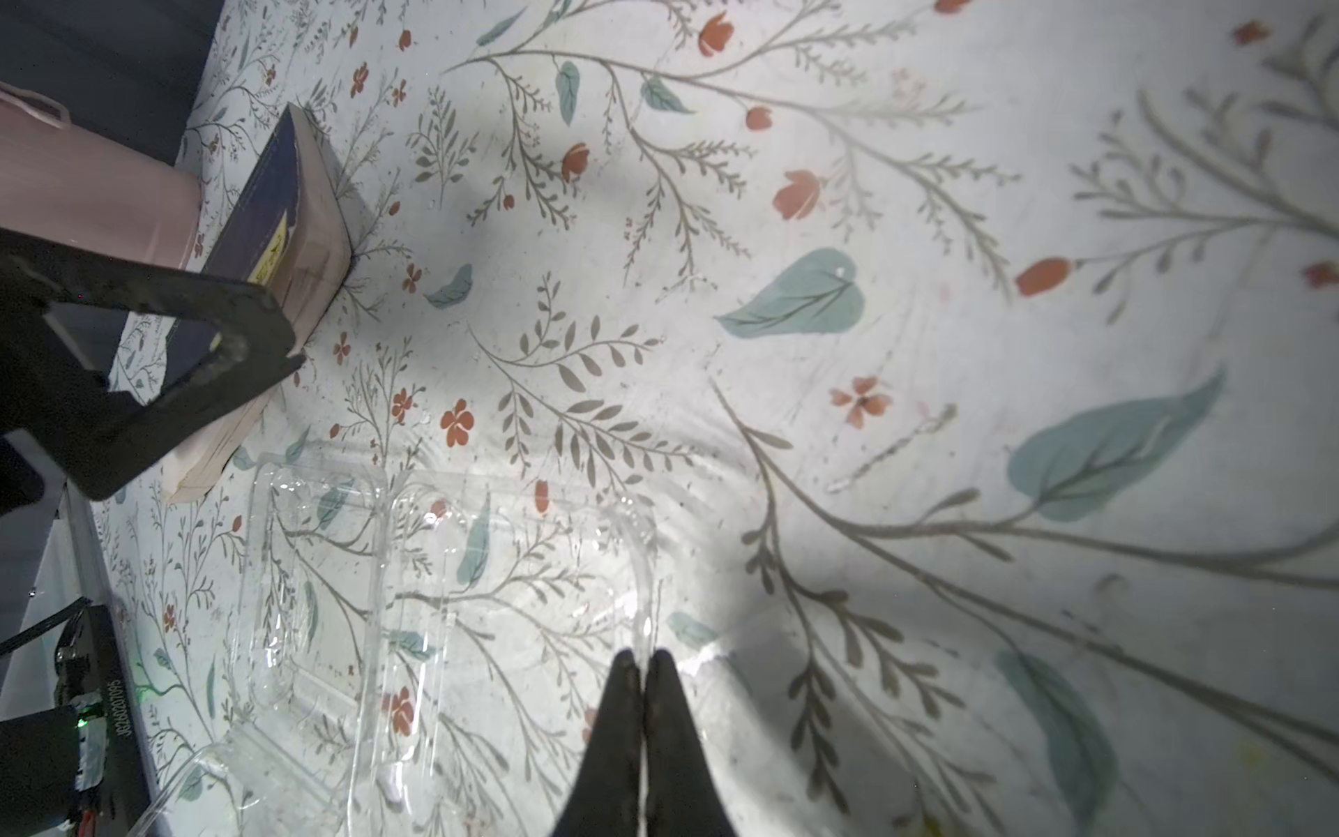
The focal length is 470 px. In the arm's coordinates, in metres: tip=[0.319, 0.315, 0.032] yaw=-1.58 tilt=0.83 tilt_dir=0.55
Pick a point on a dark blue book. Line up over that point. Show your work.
Dark blue book: pixel (289, 216)
Where the gripper would land: (695, 654)
Error right in the image ~ -0.194 m
Error up in the image ~ 0.156 m
Image right, in the arm's axes = (cos(yaw), sin(yaw)) = (cos(-1.58), sin(-1.58)) = (-0.009, -1.000)
Image up, in the arm's axes = (-sin(yaw), cos(yaw)) = (1.000, -0.009)
Move = error right * image right + error up * image up = -0.194 * (-0.009, -1.000) + 0.156 * (1.000, -0.009) = (0.158, 0.193) m
New position = tip + move = (0.319, 0.315) + (0.158, 0.193) = (0.477, 0.508) m
Length of the move = sqrt(0.158**2 + 0.193**2) = 0.249 m
Lined up to begin with (within 0.02 m)? 0.249 >= 0.02, so no
